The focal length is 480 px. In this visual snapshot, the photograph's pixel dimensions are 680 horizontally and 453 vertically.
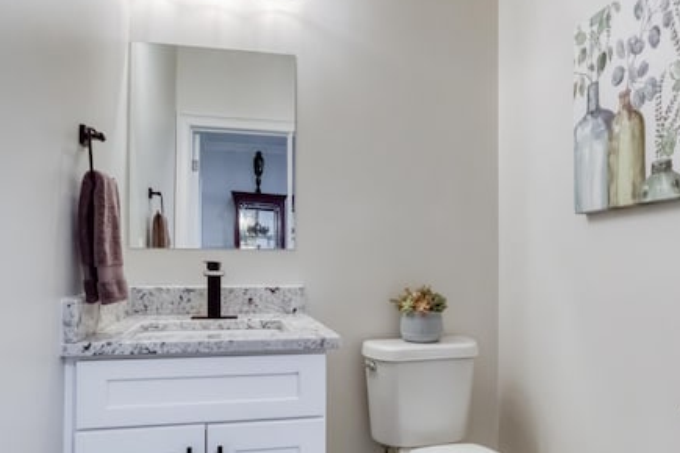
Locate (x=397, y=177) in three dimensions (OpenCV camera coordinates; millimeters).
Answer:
(238, -199, 2015)

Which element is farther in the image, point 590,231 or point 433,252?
point 433,252

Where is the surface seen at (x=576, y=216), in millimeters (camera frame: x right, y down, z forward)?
(782, -29, 1620)

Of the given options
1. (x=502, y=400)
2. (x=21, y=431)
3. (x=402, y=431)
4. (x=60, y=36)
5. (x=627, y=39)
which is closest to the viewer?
(x=21, y=431)

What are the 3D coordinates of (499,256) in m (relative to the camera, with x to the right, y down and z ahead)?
(0.68, 0.14, 2.07)

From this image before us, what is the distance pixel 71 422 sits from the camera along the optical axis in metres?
1.14

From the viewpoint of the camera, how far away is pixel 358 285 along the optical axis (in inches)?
76.0

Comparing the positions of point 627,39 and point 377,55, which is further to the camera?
point 377,55

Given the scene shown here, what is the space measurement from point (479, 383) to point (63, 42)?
189cm

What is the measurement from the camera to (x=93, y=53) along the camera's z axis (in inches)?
55.9

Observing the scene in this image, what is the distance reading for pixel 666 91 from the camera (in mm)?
1277

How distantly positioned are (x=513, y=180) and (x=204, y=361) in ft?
4.70

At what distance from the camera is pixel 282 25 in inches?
77.9

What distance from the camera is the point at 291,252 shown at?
189 centimetres

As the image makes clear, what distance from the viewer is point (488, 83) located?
214 cm

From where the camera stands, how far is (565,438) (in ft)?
5.26

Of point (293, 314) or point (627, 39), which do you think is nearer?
point (627, 39)

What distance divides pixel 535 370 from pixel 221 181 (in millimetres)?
1405

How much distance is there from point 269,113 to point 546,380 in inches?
57.5

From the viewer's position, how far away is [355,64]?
2.02 m

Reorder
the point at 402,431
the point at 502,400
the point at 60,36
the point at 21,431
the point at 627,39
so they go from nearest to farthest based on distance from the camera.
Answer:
the point at 21,431
the point at 60,36
the point at 627,39
the point at 402,431
the point at 502,400

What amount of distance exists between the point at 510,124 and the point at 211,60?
124cm

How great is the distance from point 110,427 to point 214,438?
0.86ft
